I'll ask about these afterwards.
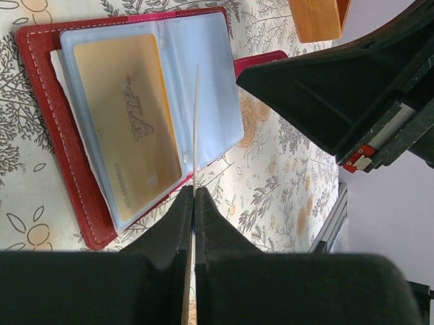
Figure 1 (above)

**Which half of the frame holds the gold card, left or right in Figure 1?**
left

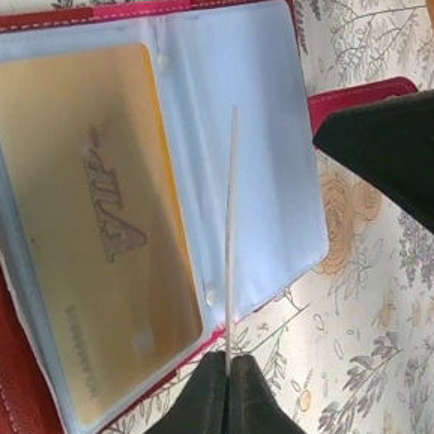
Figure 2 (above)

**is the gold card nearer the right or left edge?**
left

